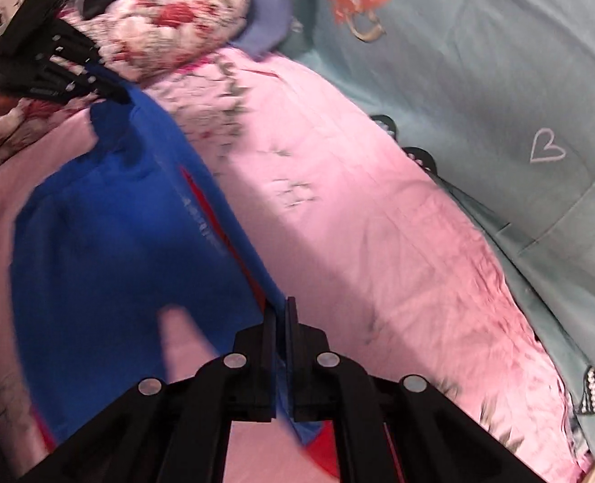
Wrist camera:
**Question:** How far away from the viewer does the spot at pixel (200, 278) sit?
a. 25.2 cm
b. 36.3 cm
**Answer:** a. 25.2 cm

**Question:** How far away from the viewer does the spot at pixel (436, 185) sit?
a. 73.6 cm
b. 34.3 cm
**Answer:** b. 34.3 cm

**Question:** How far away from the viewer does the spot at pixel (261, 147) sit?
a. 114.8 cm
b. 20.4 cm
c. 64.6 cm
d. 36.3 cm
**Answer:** d. 36.3 cm

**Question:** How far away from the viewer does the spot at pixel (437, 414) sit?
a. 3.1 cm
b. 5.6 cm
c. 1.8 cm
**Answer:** b. 5.6 cm

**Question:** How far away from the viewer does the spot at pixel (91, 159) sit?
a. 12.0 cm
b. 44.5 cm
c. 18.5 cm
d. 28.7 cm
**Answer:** d. 28.7 cm

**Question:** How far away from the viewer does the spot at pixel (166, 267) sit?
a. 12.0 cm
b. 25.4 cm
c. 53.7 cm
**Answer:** b. 25.4 cm

